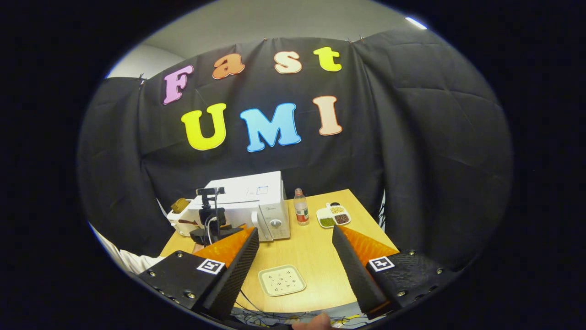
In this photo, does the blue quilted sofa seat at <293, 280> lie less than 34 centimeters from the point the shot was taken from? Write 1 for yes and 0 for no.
I can't find the blue quilted sofa seat in this picture.
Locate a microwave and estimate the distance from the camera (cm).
<263, 201>, 49.8 centimeters
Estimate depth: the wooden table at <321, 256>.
roughly 46.6 centimeters
